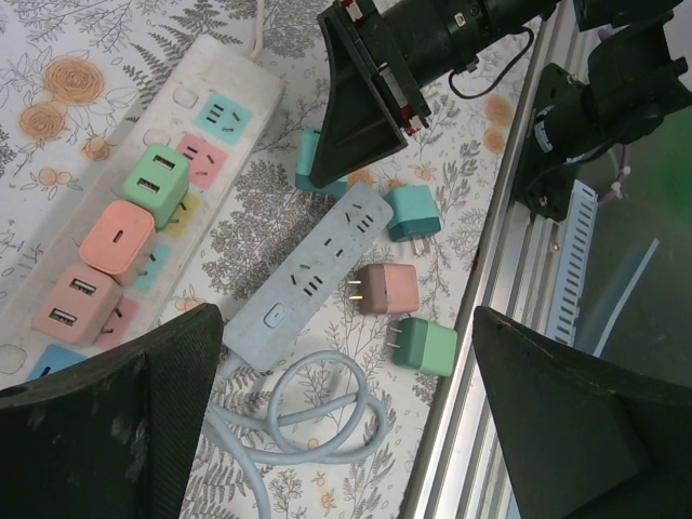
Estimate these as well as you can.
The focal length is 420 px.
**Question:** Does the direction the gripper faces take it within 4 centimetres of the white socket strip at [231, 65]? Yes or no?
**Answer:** no

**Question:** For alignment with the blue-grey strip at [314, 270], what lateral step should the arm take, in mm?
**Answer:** left by 24 millimetres

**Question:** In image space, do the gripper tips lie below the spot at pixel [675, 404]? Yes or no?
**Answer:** no

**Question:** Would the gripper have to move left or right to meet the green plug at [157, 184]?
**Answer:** left

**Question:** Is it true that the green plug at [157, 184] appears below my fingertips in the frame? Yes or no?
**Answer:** no

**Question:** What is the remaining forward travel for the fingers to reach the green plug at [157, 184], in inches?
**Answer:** 4.5 inches

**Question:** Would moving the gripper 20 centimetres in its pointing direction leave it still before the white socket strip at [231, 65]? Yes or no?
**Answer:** yes

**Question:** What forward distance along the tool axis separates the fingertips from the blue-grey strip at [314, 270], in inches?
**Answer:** 4.8 inches

